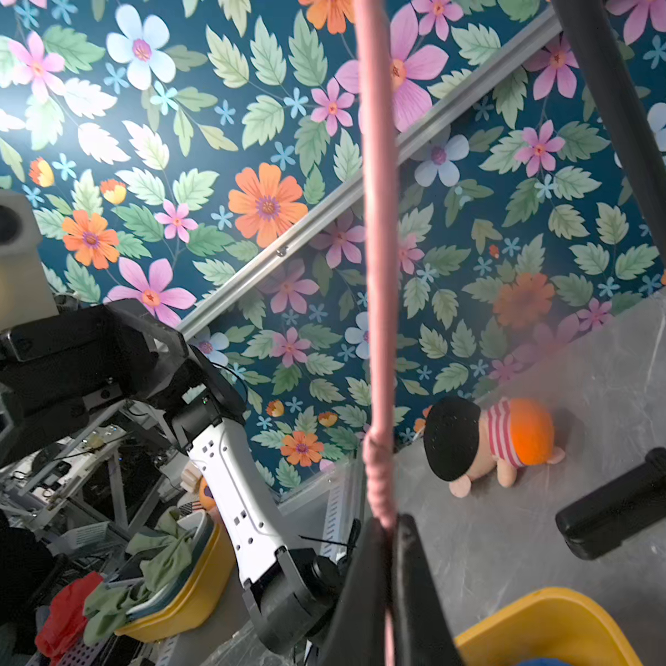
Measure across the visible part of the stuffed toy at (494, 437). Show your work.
Physical span ≈ 16.8 cm
Edge pixels: (426, 453), (552, 425)
Span in the image = sqrt((552 - 426)^2 + (453 - 425)^2) = 129 px
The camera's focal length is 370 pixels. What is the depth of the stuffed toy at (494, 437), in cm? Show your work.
Depth = focal length * physical span / span in the image = 370 * 16.8 / 129 = 48.2 cm
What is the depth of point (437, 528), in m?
0.516
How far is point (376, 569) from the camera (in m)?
0.075
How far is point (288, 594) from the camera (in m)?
0.396
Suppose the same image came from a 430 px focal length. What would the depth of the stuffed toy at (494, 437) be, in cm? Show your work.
Depth = focal length * physical span / span in the image = 430 * 16.8 / 129 = 56.0 cm
